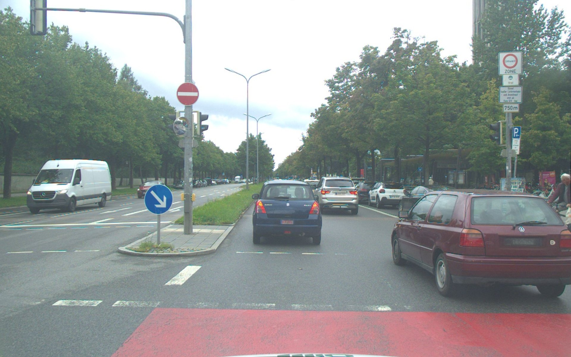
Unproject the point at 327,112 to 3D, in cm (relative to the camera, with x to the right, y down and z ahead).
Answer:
(372, -597, 4750)

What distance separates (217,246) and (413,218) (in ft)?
15.0

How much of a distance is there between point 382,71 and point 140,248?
2612 cm

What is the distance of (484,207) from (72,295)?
5332 millimetres

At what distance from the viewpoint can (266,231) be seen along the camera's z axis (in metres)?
10.8

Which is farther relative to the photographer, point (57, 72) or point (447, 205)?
point (57, 72)

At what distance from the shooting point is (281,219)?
10835 millimetres

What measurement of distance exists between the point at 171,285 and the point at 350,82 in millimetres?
44814

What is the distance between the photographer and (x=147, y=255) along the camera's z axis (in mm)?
9468

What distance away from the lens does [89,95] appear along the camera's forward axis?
39.6 m

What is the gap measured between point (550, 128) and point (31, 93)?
2997 centimetres

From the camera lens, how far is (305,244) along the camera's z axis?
11.3 m

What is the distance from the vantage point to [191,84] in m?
12.7

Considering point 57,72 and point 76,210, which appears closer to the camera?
point 76,210

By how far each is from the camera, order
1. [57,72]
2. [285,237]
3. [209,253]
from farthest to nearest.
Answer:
[57,72] → [285,237] → [209,253]

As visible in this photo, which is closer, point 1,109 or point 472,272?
point 472,272

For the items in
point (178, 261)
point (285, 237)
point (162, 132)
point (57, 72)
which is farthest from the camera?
point (162, 132)

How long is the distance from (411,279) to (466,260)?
1.85 m

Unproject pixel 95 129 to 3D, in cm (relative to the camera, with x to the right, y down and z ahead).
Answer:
(-1726, -387, 4264)

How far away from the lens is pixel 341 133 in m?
45.8

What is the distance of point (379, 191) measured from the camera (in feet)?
88.5

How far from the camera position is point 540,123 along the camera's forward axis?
26785 millimetres

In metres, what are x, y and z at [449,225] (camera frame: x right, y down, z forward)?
(2.17, 0.65, 6.54)
